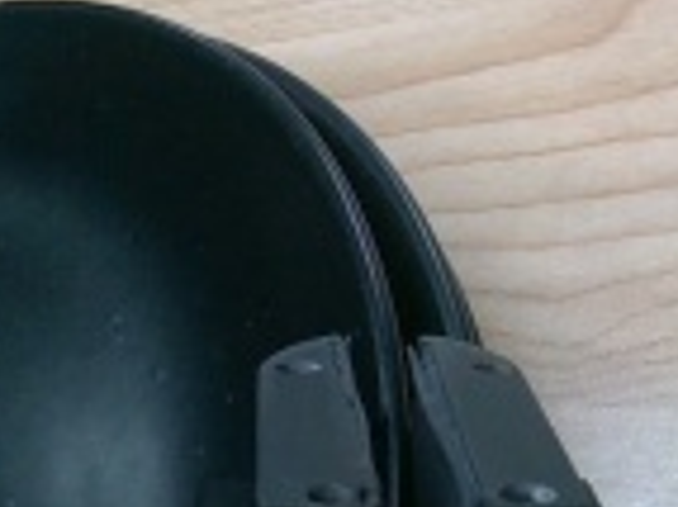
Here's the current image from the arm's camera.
[INFO] the spot at (x=590, y=286) range from camera: 165 mm.
[INFO] the spot at (x=580, y=139) depth value: 182 mm.
[INFO] the spot at (x=391, y=149) distance to camera: 198 mm.
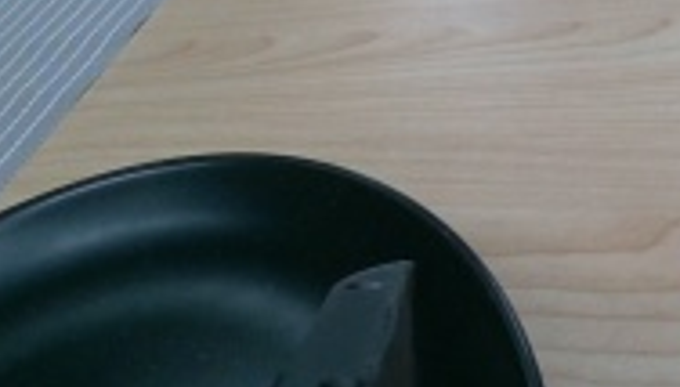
[INFO] the spot at (x=117, y=356) range from camera: 227 mm.
[INFO] the spot at (x=189, y=106) depth value: 342 mm.
[INFO] the spot at (x=605, y=363) distance to camera: 186 mm.
